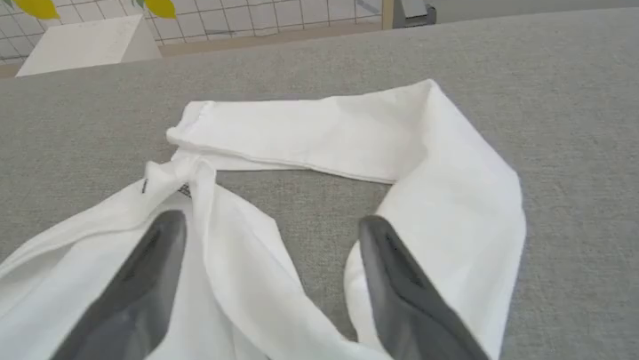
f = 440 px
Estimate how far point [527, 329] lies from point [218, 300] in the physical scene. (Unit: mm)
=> 124
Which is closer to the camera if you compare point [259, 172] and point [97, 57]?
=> point [259, 172]
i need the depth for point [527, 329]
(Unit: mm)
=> 186
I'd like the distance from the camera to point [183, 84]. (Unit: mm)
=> 313
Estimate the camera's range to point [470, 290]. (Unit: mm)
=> 186
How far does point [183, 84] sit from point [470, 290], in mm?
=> 235
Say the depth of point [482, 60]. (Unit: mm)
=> 301
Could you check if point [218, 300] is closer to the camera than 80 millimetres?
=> no
